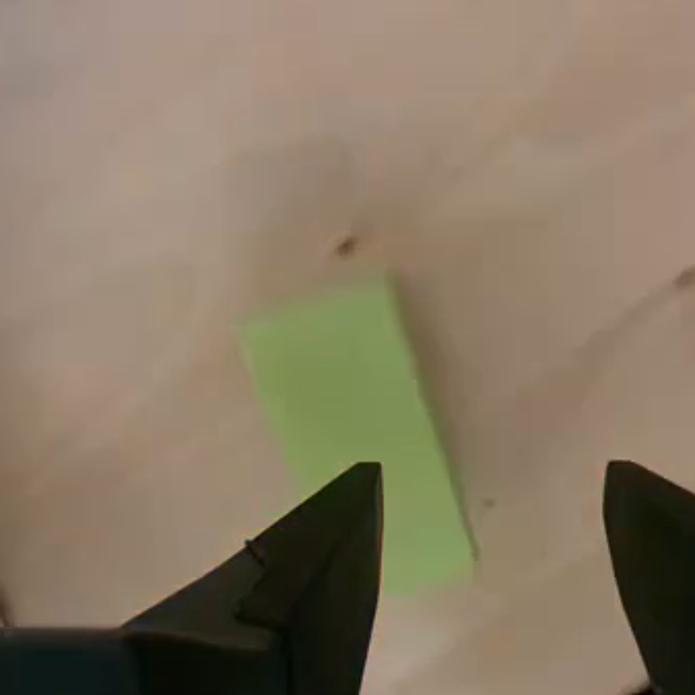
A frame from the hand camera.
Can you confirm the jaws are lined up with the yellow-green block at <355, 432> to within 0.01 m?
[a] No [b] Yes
a
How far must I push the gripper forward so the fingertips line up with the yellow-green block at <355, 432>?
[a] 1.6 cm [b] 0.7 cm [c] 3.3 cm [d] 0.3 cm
c
